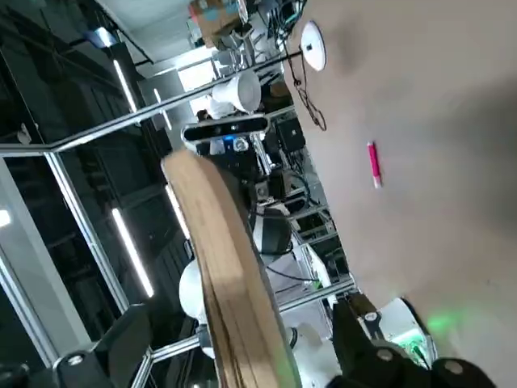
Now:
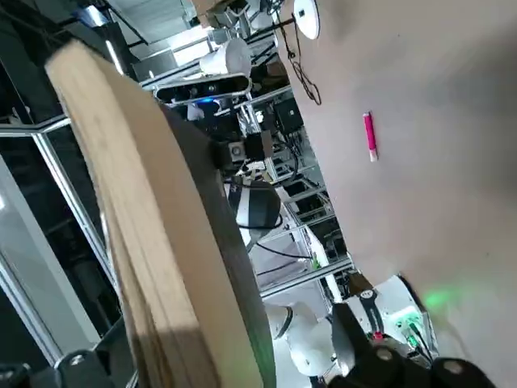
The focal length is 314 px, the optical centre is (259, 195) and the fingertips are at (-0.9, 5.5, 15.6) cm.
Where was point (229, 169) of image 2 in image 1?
[252, 205]
